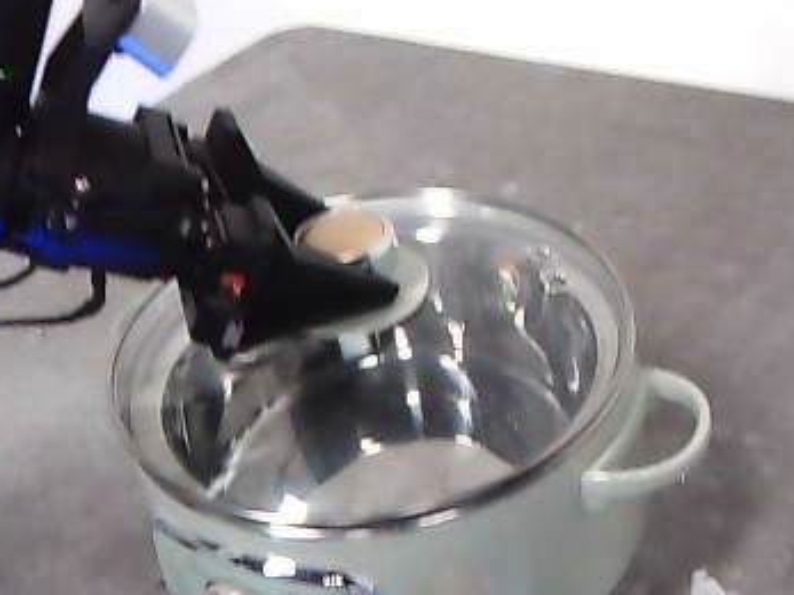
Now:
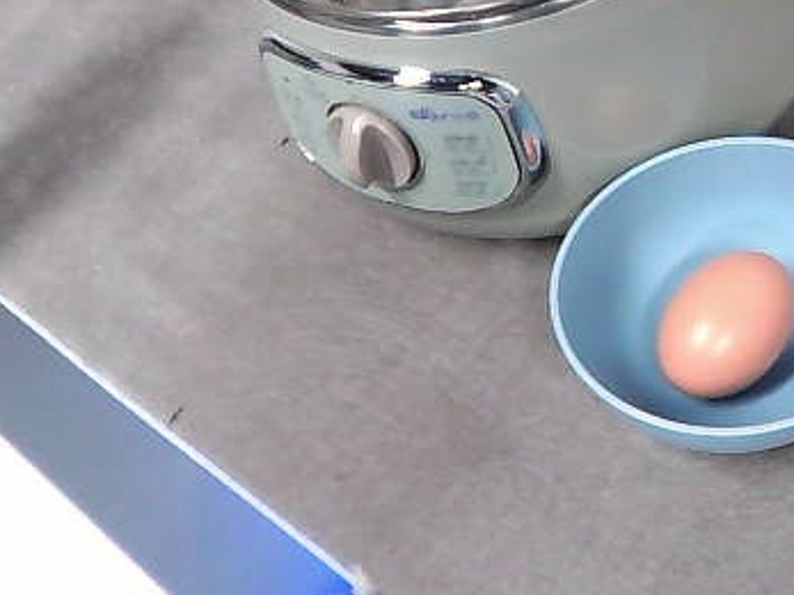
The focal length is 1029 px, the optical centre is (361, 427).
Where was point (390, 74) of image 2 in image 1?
[264, 564]
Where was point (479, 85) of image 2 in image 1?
[340, 580]
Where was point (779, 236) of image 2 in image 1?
out of view
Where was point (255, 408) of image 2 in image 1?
out of view
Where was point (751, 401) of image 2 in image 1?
out of view
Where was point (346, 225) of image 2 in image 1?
out of view
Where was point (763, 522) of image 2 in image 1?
out of view
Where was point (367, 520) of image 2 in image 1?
out of view
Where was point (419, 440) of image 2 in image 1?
out of view
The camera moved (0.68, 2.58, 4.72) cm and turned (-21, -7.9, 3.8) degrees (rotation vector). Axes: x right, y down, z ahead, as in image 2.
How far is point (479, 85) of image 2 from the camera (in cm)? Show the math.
Match in image 1: (340, 580)
Lens distortion: small
Without the rotation = (340, 580) rotated by (21, 7.9, -3.8) degrees = (482, 194)
Disparity in y = 194 − 85 = 109 px
Pixels from centre = 194 − 427 = -233 px
Depth = (focal length × move down − pixels from centre × move ahead) / disparity = (1029 × 2.58 − (-233) × 4.72) / 109 = (2654.82 − (-1099.76)) / 109 = 3754.58 / 109 = 34.4 cm
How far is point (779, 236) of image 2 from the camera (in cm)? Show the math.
Match in image 1: out of view, so can't triangulate
Depth by eye ≈ 39.0 cm
